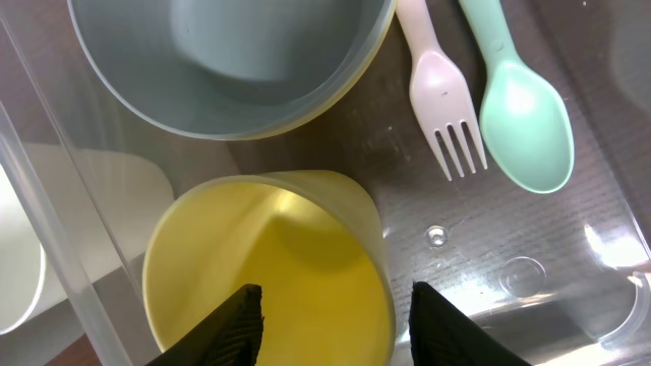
Relative to where the hand is now, is the pale green utensil at pixel x=523, y=116 left or right?
right
Relative to where the hand is now, is the grey-blue cup at pixel x=227, y=69 left or right?
left
Relative to where the hand is now, is the yellow cup at pixel x=279, y=230 left or right?
left
